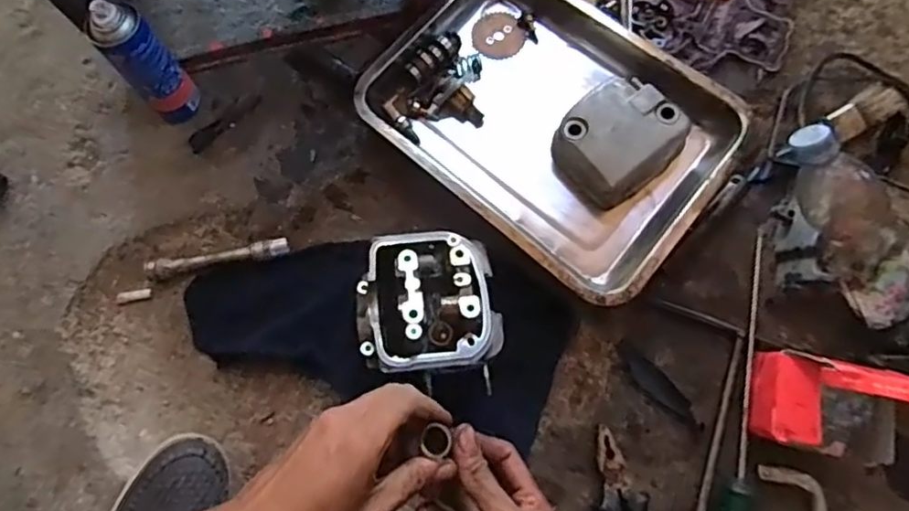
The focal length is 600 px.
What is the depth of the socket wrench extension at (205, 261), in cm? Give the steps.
Opposite edges: (145, 273), (288, 244)
Real size: about 15.4 cm
Size in pixels = sqrt((288 - 145)^2 + (273 - 244)^2) = 146 px
Depth = focal length * real size / size in pixels = 600 * 15.4 / 146 = 63.3 cm
